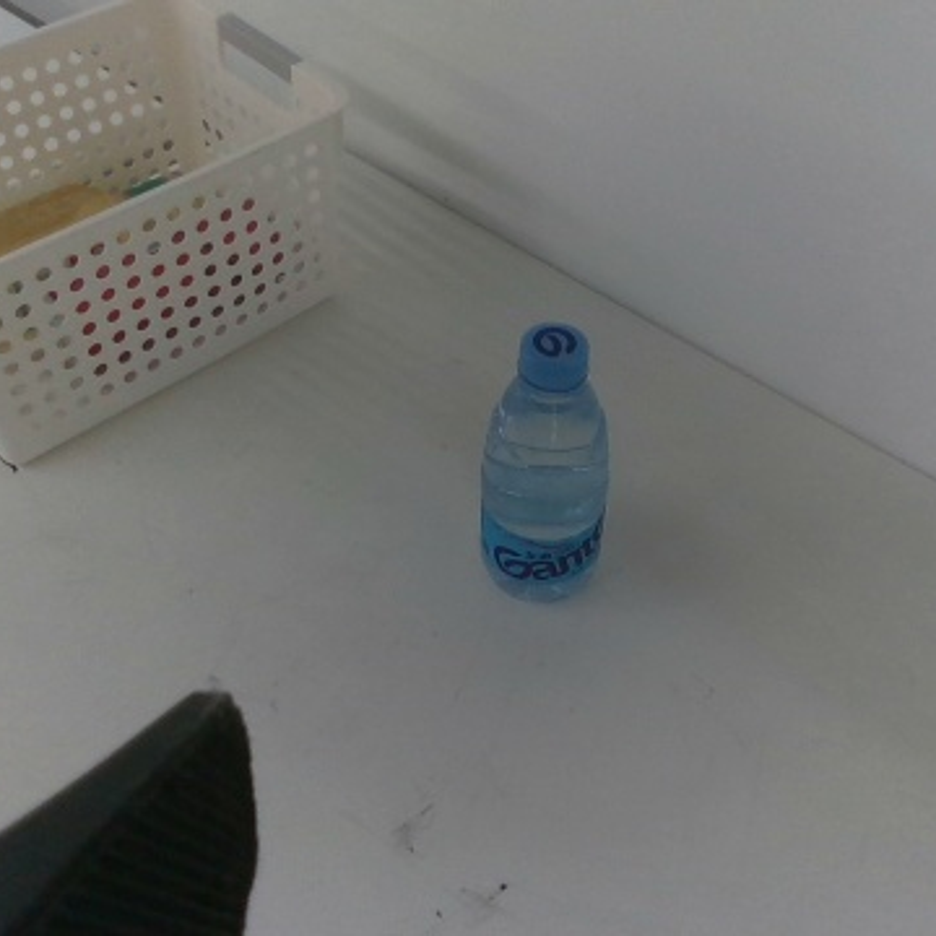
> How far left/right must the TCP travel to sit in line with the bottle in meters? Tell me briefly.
Best guess: 0.008 meters to the left.
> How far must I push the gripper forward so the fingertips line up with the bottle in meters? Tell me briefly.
About 0.414 meters, forward only.
